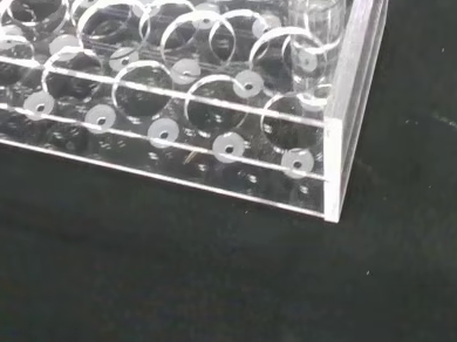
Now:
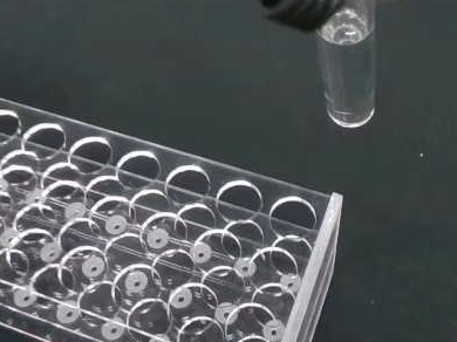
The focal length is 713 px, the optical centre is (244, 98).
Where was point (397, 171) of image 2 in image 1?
out of view
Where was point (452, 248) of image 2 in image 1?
out of view
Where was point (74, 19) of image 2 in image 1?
out of view
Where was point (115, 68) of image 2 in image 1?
out of view
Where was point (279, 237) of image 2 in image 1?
out of view
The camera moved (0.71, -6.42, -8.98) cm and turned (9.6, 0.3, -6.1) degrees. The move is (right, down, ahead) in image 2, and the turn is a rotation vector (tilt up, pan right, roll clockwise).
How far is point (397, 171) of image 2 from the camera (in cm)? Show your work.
In image 1: out of view, so can't triangulate
Depth by eye ≈ 38.9 cm
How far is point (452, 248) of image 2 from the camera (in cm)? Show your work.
In image 1: out of view, so can't triangulate
Depth by eye ≈ 36.0 cm
